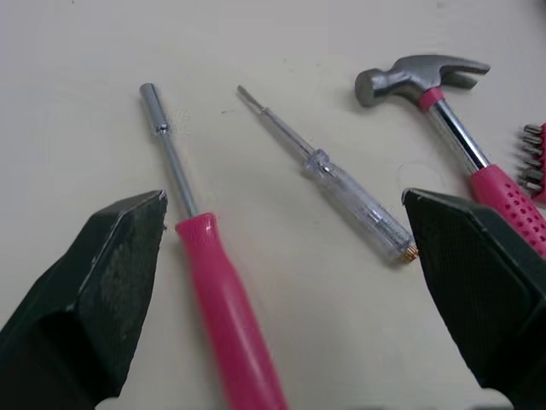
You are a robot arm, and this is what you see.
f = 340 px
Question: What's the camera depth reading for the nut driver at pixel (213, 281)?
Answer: 4.9 inches

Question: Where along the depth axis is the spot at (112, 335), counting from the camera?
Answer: 2.5 inches

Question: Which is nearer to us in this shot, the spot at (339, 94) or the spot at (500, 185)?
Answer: the spot at (500, 185)

